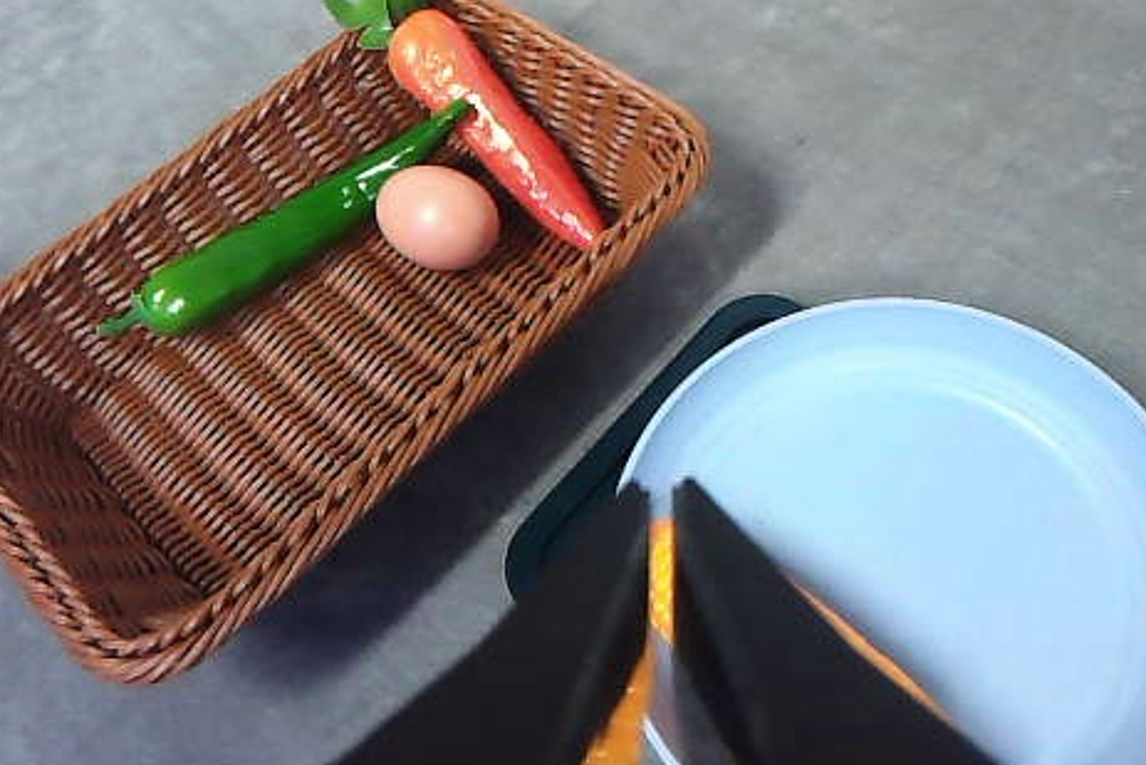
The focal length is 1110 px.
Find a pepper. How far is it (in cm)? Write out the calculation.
Pixel: (199, 285)
Endpoints: (278, 206), (308, 260)
Size in the image = sqrt((308 - 278)^2 + (260 - 206)^2) = 62 px
Real size ≈ 2.7 cm
Depth = focal length * real size / size in the image = 1110 * 2.7 / 62 = 48.3 cm
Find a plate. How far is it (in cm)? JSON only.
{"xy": [929, 459], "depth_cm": 41.6}
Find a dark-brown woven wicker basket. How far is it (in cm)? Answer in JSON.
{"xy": [154, 481], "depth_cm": 45.4}
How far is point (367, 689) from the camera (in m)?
0.400
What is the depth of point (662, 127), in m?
0.465
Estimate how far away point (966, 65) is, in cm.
54.6
